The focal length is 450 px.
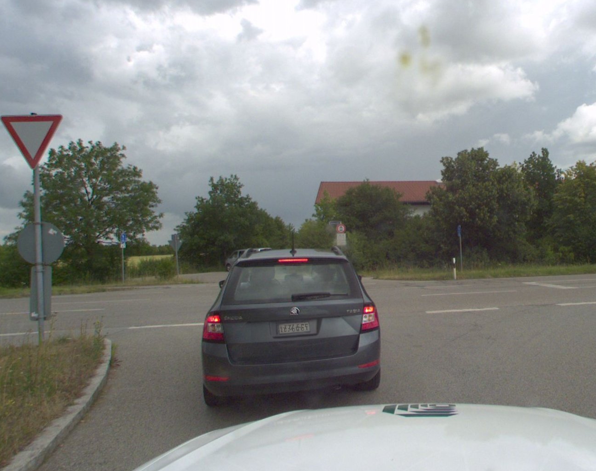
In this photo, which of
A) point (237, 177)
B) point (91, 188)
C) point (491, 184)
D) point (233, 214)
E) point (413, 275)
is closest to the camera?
point (413, 275)

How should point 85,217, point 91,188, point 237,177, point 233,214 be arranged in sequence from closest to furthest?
1. point 85,217
2. point 91,188
3. point 233,214
4. point 237,177

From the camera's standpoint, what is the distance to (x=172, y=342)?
25.8ft

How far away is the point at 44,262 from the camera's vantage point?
30.3 metres

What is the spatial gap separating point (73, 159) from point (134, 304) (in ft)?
57.5

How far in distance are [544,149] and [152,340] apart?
37.1 metres

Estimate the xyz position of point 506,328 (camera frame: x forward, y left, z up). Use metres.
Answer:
(6.92, -3.50, -1.55)

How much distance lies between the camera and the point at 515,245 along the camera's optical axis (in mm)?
30505

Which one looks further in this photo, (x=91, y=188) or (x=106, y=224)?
(x=91, y=188)

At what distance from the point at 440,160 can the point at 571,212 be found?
404 inches

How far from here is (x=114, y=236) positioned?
30233 millimetres

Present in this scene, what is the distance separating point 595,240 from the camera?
25.6m

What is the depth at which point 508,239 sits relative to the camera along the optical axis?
30.5m

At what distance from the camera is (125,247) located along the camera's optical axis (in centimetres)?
2878

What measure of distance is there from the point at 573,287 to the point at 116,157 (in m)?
28.0

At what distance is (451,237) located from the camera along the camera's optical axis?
1125 inches

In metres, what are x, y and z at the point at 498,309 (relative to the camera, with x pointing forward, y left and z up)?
(8.85, -4.29, -1.58)

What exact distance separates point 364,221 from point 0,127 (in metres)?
32.2

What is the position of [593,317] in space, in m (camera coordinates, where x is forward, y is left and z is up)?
(7.16, -5.38, -1.51)

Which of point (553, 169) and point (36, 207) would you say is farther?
point (553, 169)

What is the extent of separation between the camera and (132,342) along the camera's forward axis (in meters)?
8.18

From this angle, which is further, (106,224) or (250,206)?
(250,206)

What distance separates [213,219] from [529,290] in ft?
119
